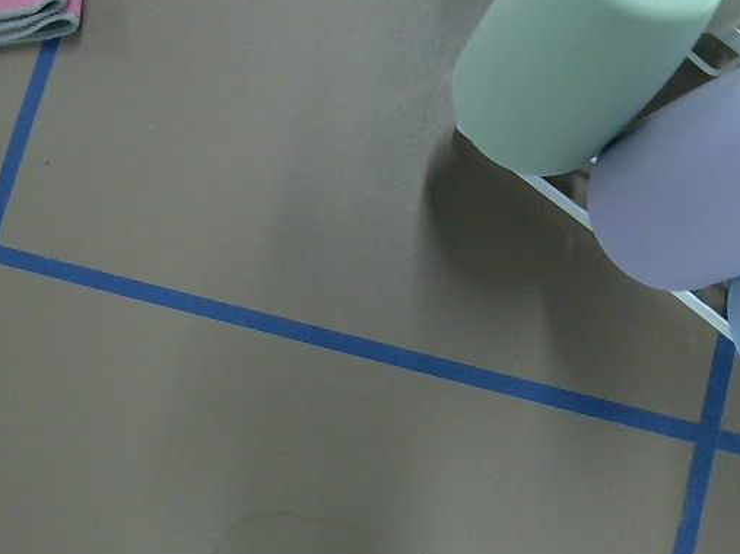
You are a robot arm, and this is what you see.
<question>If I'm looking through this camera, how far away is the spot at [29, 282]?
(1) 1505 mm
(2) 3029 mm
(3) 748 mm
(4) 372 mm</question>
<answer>4</answer>
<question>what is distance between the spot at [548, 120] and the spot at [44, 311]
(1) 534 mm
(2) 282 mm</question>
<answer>2</answer>
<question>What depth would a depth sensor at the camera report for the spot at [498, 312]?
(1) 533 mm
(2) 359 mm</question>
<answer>2</answer>
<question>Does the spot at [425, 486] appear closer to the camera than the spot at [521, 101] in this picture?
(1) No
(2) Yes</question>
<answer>1</answer>
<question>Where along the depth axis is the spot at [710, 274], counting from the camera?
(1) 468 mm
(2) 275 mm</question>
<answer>2</answer>
